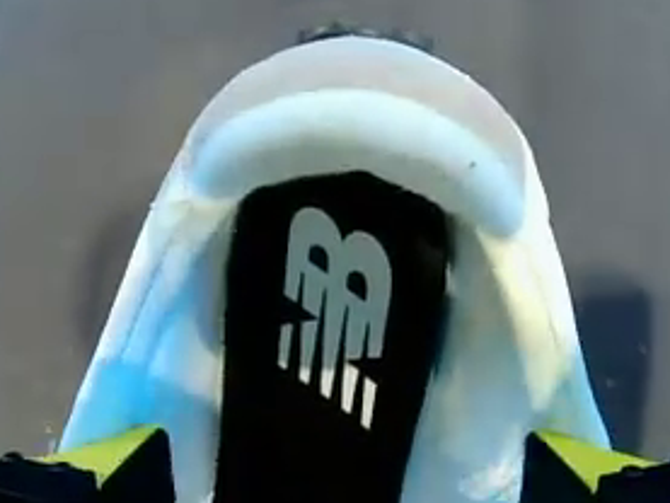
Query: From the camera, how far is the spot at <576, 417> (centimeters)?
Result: about 10cm
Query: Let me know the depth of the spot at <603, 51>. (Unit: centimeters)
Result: about 17cm
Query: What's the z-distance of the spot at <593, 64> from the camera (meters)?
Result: about 0.17m
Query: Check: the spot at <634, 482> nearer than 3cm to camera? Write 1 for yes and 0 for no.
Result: 0
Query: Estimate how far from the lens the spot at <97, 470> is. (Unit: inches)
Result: about 3in
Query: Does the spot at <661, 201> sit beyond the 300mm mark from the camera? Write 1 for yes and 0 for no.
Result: 0
